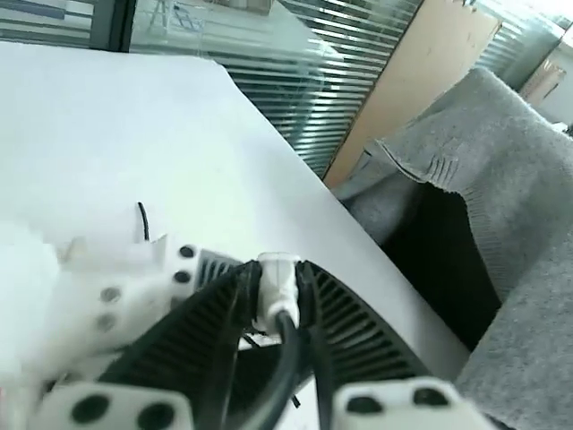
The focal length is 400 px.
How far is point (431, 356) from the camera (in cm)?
46.7
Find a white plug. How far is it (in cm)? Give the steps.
Position in the image: (277, 289)
Edges: (258, 293), (298, 296)
Size in the image = sqrt((298 - 258)^2 + (296 - 293)^2) = 40 px
Actual size: about 1.2 cm
Depth = focal length * actual size / size in the image = 400 * 1.2 / 40 = 12.0 cm
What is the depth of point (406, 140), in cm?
46.4
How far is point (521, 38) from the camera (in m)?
1.66
